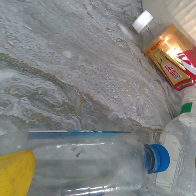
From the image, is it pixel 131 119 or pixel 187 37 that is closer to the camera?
pixel 131 119

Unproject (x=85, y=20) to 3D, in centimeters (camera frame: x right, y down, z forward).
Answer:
(-1.7, -11.3, 23.4)

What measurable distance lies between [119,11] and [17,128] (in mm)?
237

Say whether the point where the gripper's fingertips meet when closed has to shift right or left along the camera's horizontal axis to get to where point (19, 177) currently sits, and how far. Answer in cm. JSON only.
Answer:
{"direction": "left", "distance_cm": 4.9}

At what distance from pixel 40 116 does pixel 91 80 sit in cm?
7.6

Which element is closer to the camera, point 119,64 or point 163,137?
point 163,137

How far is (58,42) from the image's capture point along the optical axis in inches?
8.13

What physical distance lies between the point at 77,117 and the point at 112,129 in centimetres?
4.6

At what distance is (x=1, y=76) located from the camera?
169 millimetres

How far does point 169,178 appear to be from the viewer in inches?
6.49

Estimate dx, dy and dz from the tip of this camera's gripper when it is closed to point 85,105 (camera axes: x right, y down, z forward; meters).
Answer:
(-0.024, -0.026, 0.103)

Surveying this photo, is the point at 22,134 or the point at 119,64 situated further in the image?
the point at 119,64

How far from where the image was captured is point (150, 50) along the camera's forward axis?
0.762 feet

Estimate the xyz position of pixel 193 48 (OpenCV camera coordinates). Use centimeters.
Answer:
(14.0, -7.2, 22.3)

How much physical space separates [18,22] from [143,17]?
0.539 feet

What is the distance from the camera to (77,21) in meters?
0.23

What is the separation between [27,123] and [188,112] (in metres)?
0.20

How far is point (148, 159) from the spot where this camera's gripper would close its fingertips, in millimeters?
93

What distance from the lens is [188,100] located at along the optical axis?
0.744ft

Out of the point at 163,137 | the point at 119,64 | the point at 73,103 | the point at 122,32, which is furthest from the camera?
the point at 122,32

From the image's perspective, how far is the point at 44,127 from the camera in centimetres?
17.0

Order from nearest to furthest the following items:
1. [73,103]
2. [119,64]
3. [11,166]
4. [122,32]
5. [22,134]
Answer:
[11,166] < [22,134] < [73,103] < [119,64] < [122,32]

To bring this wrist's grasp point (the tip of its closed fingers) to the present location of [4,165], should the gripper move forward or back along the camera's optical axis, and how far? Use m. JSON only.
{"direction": "back", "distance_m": 0.018}

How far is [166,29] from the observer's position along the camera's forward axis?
21.6 centimetres

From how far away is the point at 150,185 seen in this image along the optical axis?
197mm

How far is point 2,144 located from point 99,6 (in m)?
0.23

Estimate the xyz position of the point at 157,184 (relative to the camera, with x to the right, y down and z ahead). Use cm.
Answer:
(7.0, 10.2, 18.1)
